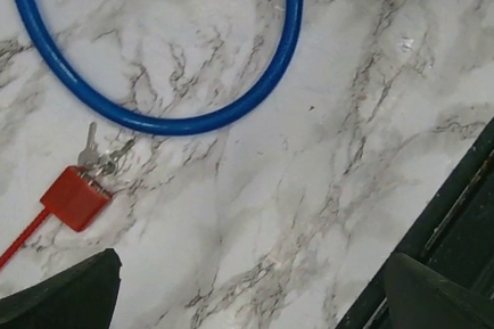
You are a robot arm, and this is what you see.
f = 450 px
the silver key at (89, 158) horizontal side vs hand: left
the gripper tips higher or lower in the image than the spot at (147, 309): higher
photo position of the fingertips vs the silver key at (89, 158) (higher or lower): lower
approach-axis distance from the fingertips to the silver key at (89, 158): 138 mm
